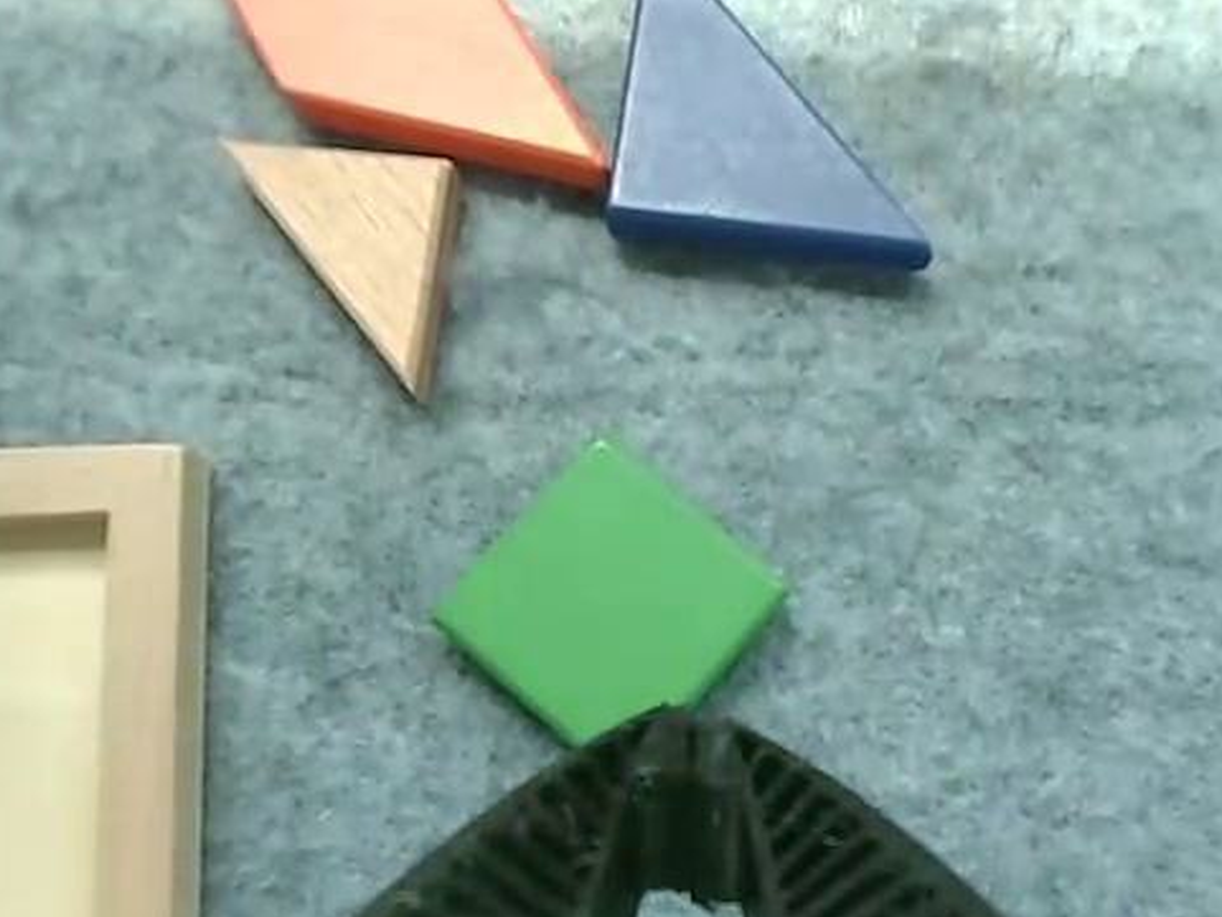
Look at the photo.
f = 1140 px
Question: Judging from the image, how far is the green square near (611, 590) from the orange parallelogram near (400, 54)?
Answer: Roughly 86mm

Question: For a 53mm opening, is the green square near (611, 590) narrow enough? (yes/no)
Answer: Yes

